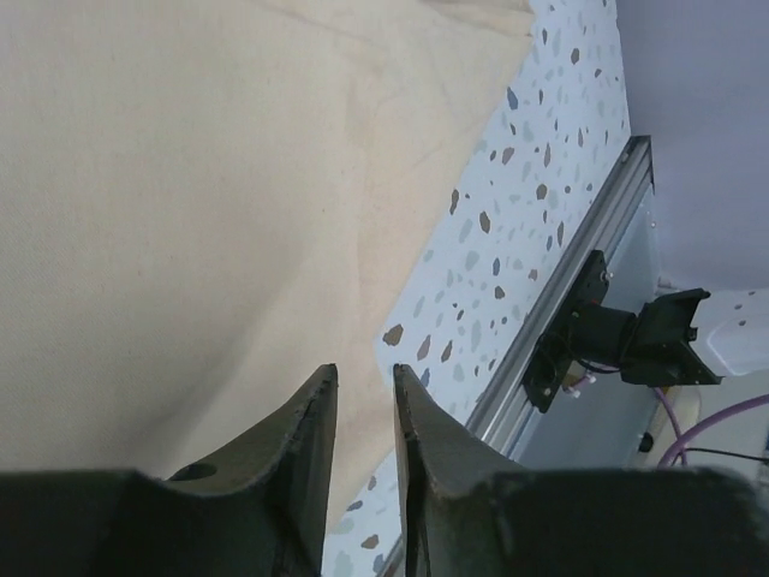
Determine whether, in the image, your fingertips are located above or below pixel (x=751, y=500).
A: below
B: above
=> B
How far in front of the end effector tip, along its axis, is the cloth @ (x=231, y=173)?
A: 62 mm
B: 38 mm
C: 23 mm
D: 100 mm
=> A
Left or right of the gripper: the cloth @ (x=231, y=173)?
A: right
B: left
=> B
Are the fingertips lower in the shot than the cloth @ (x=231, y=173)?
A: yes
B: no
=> A
